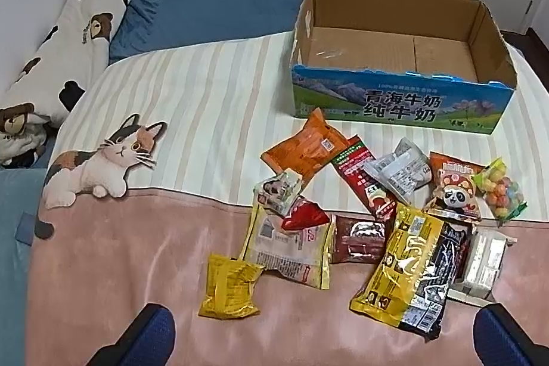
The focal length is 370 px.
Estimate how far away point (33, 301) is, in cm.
40.4
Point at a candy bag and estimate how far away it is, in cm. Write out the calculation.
Pixel: (229, 290)
Opposite edges: (228, 319), (238, 259)
Size in the image = sqrt((238 - 228)^2 + (319 - 259)^2) = 61 px
Actual size ≈ 7.4 cm
Distance from the camera = focal length * actual size / size in the image = 370 * 7.4 / 61 = 44.9 cm
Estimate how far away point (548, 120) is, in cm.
54.7
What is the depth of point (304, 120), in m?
0.547
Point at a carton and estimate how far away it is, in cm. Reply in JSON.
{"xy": [378, 53], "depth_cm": 62.2}
